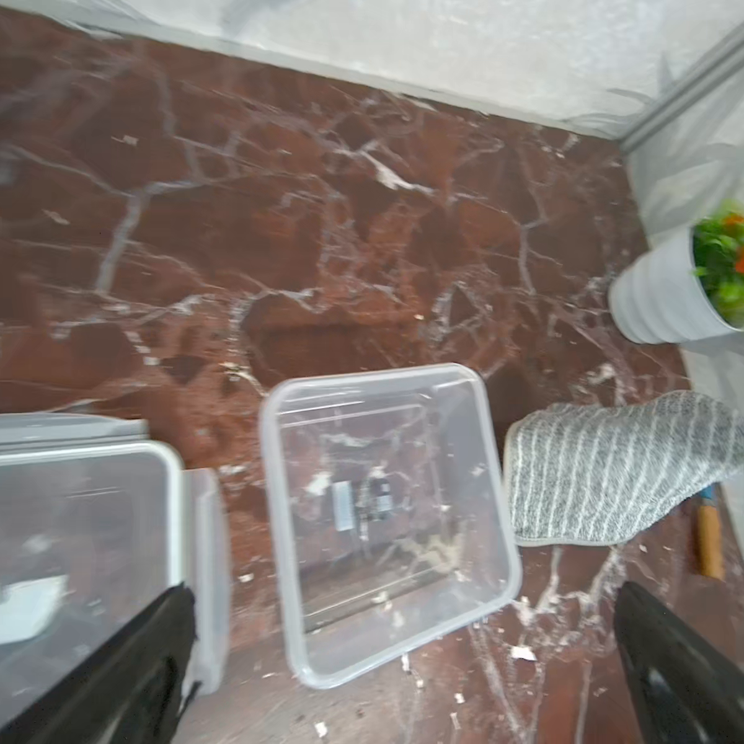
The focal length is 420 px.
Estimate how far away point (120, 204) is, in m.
0.313
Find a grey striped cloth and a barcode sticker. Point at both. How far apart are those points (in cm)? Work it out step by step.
Grey striped cloth: at (601, 469), depth ~ 36.0 cm
Barcode sticker: at (344, 504), depth ~ 34.1 cm
Gap in the image plane ~ 22.0 cm
Depth gap = 36.0 - 34.1 = 1.9 cm
Distance = sqrt(gap in the image plane**2 + depth gap**2) = sqrt(22.0**2 + 1.9**2) = 22.1 cm
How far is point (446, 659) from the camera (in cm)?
35.1
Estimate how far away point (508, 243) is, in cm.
49.8
